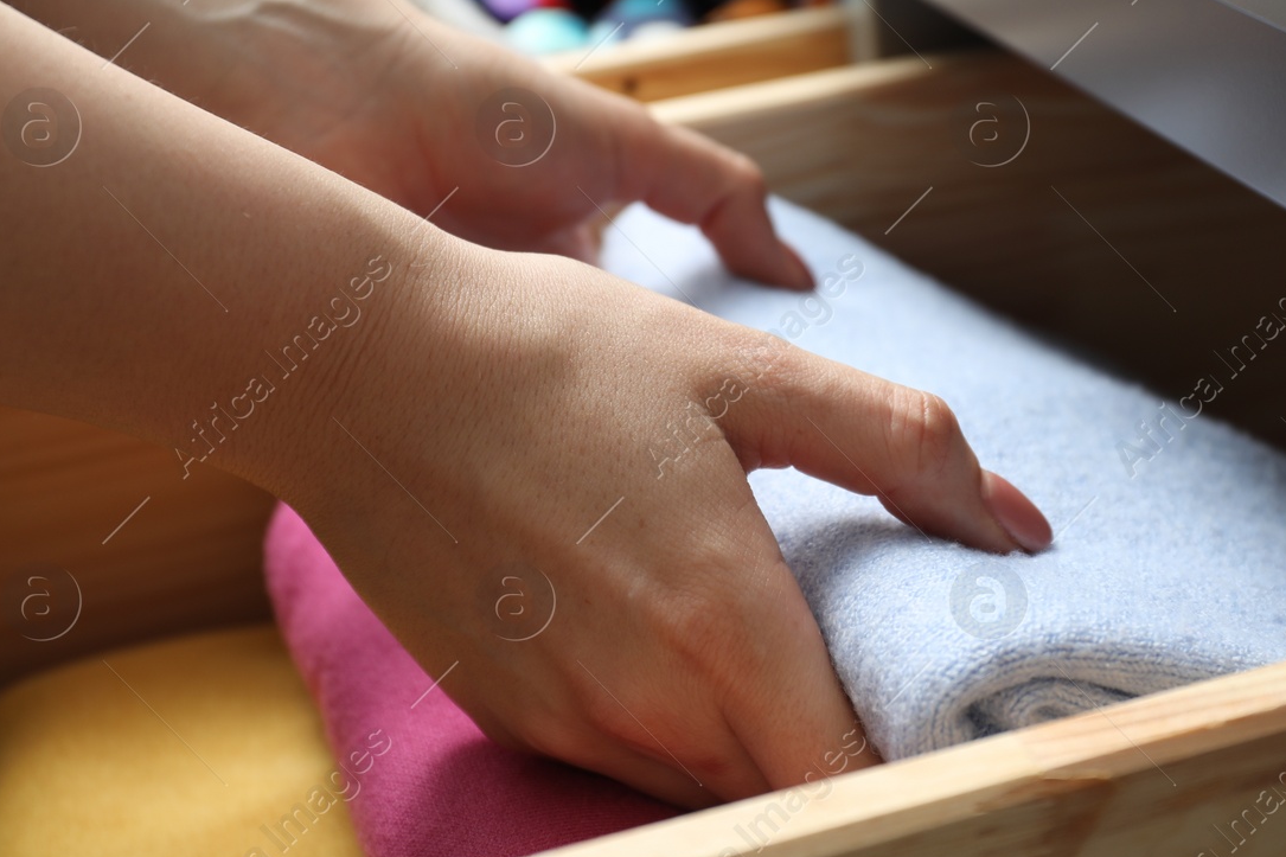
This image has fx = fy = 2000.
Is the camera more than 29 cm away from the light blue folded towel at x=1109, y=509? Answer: yes
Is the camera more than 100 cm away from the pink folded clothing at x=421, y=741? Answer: no
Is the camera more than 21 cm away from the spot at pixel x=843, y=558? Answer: yes
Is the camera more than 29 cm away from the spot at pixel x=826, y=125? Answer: yes
